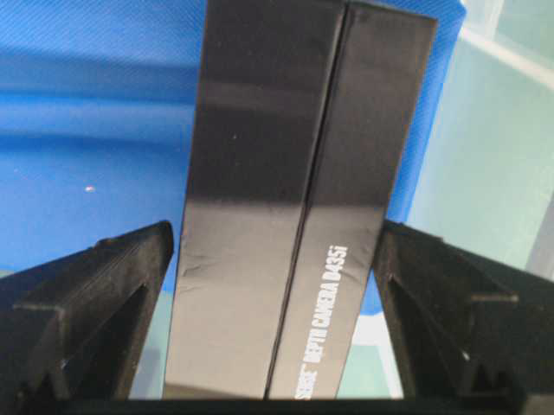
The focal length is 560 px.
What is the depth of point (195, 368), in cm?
16.5
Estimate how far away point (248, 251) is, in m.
0.149
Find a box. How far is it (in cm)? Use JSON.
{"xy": [385, 42], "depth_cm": 12.7}
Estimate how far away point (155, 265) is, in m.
0.149
